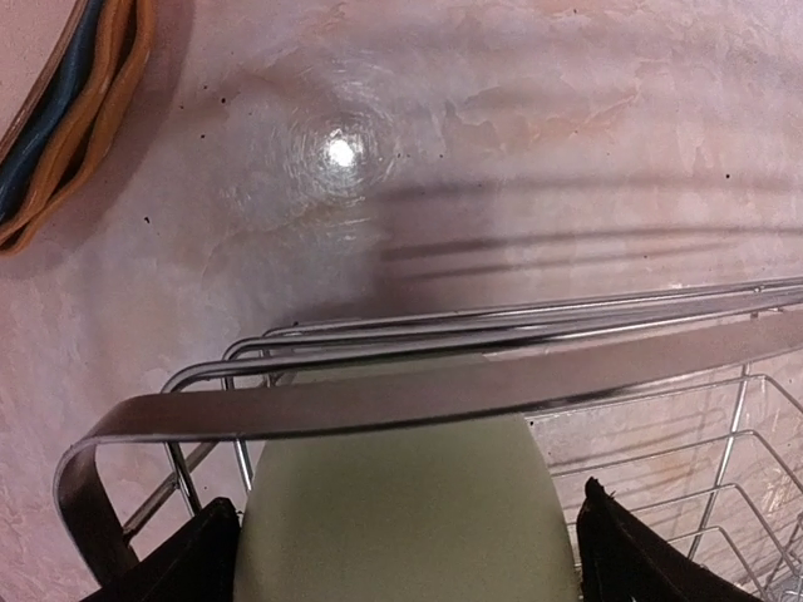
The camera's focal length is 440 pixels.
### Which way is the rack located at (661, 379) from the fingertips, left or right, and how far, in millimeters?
right by 34

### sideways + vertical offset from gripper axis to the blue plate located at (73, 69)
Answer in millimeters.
left by 99, up by 108

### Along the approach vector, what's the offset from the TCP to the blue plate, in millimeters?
53

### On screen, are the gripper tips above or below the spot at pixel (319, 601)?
above

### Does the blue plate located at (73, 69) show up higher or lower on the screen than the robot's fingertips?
higher

